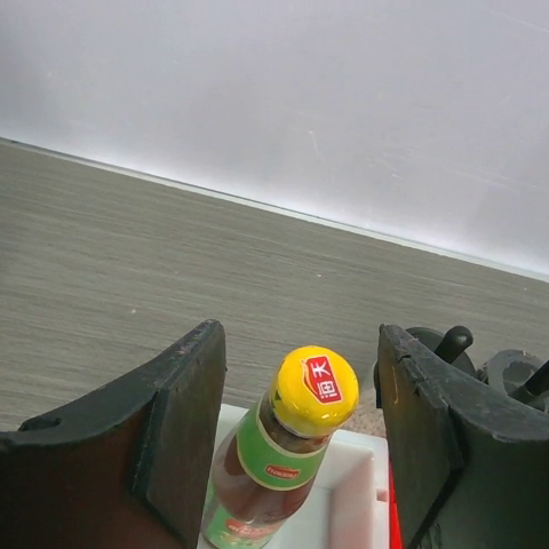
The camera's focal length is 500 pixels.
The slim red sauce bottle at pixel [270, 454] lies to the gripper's left.
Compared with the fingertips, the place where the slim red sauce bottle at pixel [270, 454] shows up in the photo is lower.
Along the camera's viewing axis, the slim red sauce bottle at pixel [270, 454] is 202 millimetres out.
